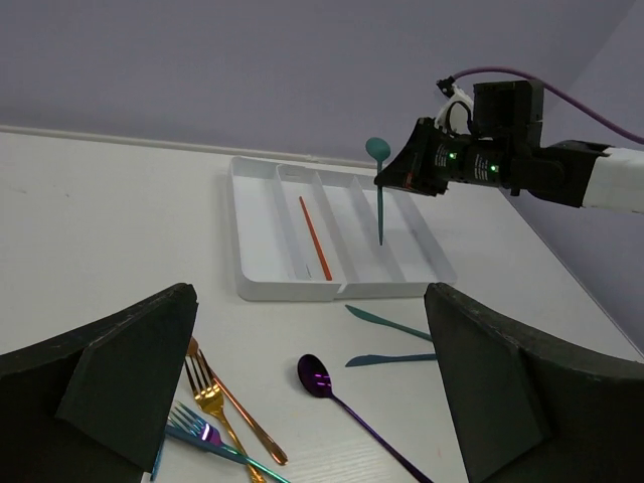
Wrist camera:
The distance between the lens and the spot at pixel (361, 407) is 46.2 centimeters.
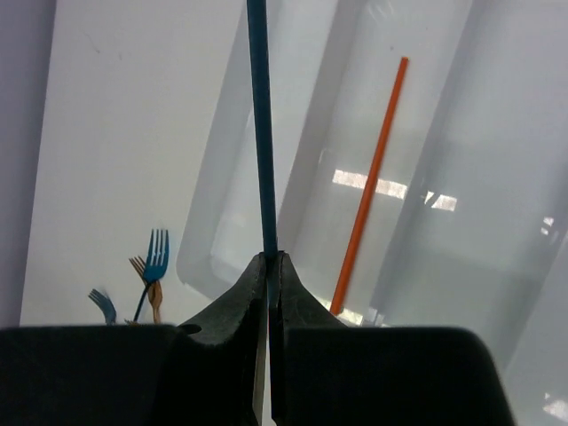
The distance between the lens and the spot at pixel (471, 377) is 3.1 centimeters.
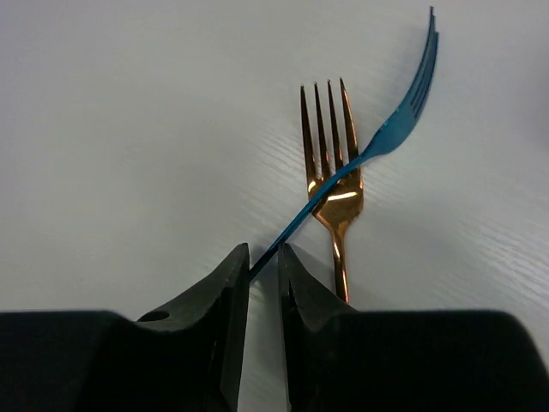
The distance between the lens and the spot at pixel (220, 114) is 16.1 centimeters.
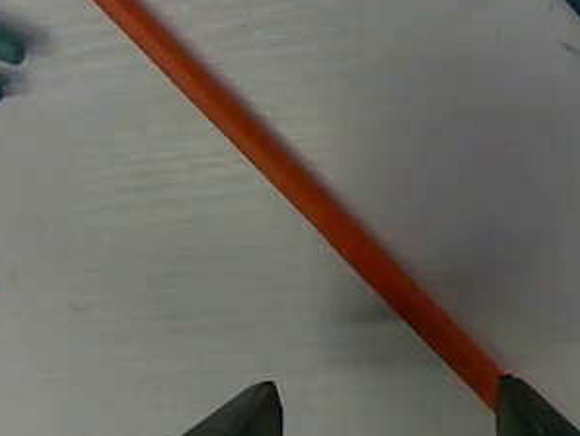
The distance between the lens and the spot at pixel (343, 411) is 18.1 centimeters.
